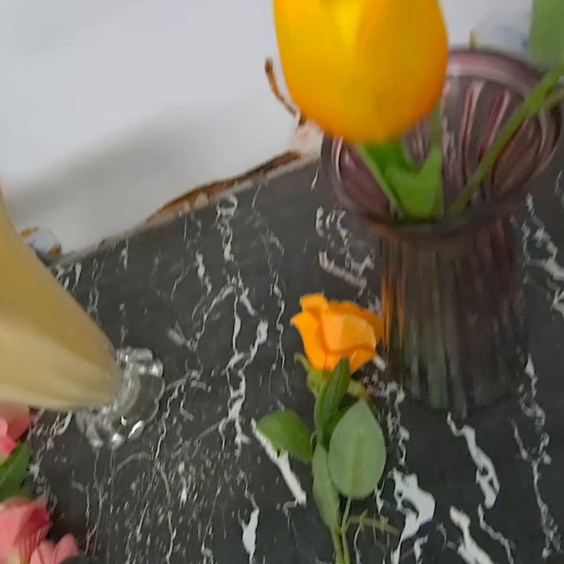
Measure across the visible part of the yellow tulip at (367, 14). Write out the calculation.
True size ≈ 2.8 cm
Edge pixels: (274, 26), (439, 5)
Size in the image = √((439 - 274)² + (26 - 5)²) = 166 px
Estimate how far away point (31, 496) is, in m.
0.434
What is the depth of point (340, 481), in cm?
32.9
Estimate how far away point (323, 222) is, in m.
0.480
